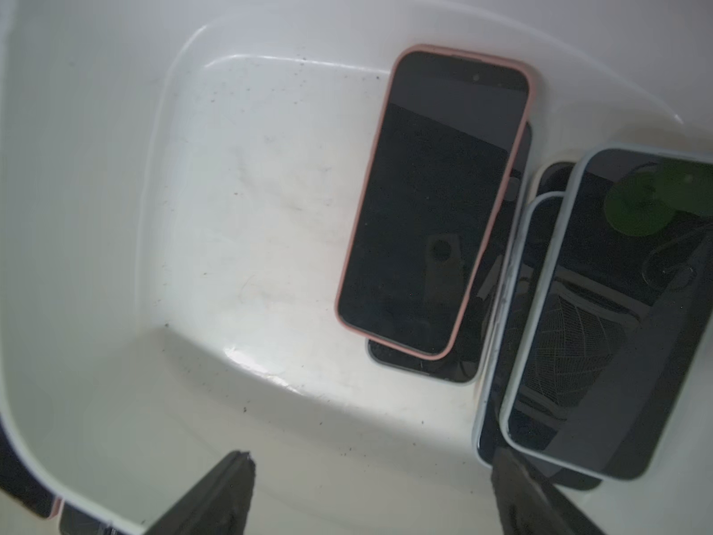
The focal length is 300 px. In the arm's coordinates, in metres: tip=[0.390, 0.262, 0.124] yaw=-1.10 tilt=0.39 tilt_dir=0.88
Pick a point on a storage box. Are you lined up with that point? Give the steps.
Storage box: pixel (66, 277)
Spot straight below the gripper: (397, 359)
Gap right in the image ≈ -0.178 m
Gap up in the image ≈ 0.043 m
Image right, in the arm's axes = (cos(yaw), sin(yaw)) = (cos(-1.10), sin(-1.10)) = (0.454, -0.891)
Image up, in the arm's axes = (-sin(yaw), cos(yaw)) = (0.891, 0.454)
Move = gap right × image right + gap up × image up = -0.178 × (0.454, -0.891) + 0.043 × (0.891, 0.454) = (-0.042, 0.178) m
New position = tip + move = (0.390, 0.262) + (-0.042, 0.178) = (0.348, 0.440) m
Distance to move = √((-0.042)² + 0.178²) = 0.183 m
Lined up (within 0.02 m)? 0.183 ≥ 0.02, so no
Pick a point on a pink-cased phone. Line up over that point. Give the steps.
Pink-cased phone: pixel (432, 199)
Spot straight below the gripper: (397, 359)
Gap right in the image ≈ 0.018 m
Gap up in the image ≈ 0.081 m
Image right, in the arm's axes = (cos(yaw), sin(yaw)) = (cos(-1.10), sin(-1.10)) = (0.454, -0.891)
Image up, in the arm's axes = (-sin(yaw), cos(yaw)) = (0.891, 0.454)
Move = gap right × image right + gap up × image up = 0.018 × (0.454, -0.891) + 0.081 × (0.891, 0.454) = (0.080, 0.021) m
New position = tip + move = (0.390, 0.262) + (0.080, 0.021) = (0.470, 0.283) m
Distance to move = √(0.080² + 0.021²) = 0.083 m
Lined up already (within 0.02 m)? 0.083 ≥ 0.02, so no
